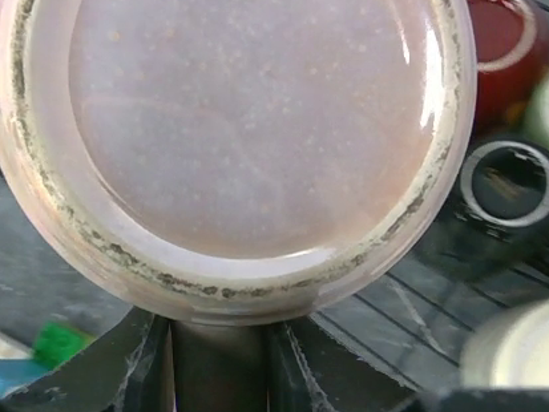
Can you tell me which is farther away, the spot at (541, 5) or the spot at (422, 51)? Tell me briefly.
The spot at (541, 5), it's more distant.

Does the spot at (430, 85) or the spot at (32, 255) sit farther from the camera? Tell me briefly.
Looks like the spot at (32, 255).

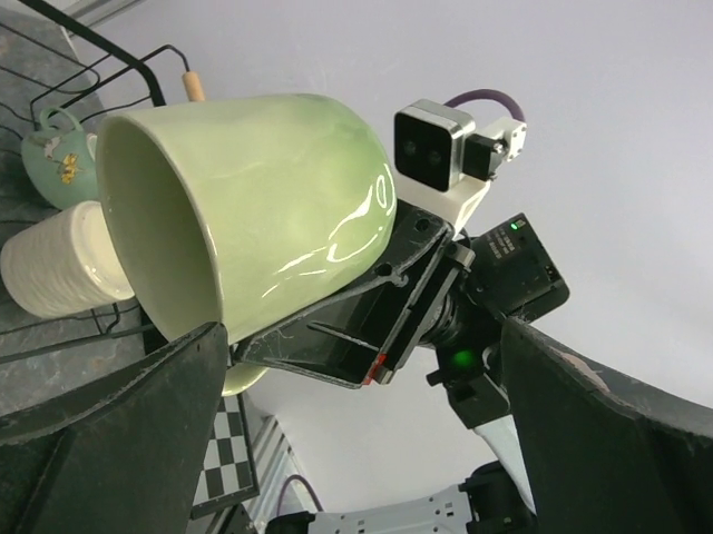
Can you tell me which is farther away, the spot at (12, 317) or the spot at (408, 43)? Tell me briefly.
The spot at (408, 43), it's more distant.

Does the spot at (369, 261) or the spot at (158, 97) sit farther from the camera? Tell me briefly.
Looks like the spot at (158, 97).

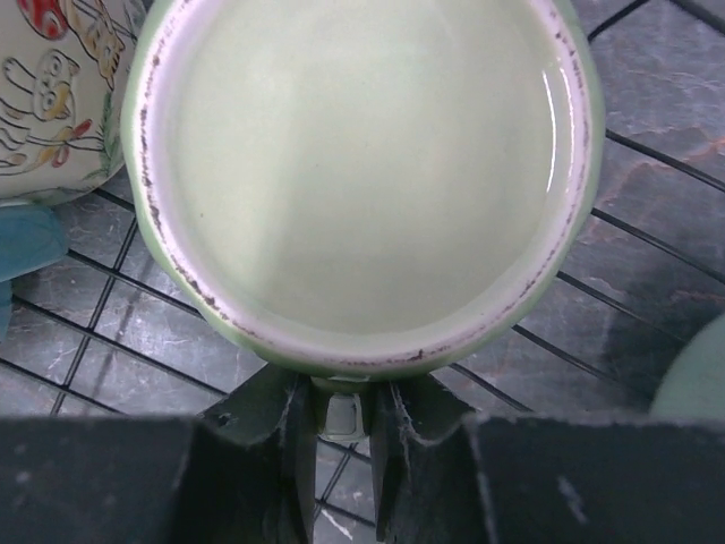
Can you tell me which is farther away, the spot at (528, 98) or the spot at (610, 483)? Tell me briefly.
The spot at (528, 98), it's more distant.

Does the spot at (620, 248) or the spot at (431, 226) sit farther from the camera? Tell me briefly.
Looks like the spot at (620, 248).

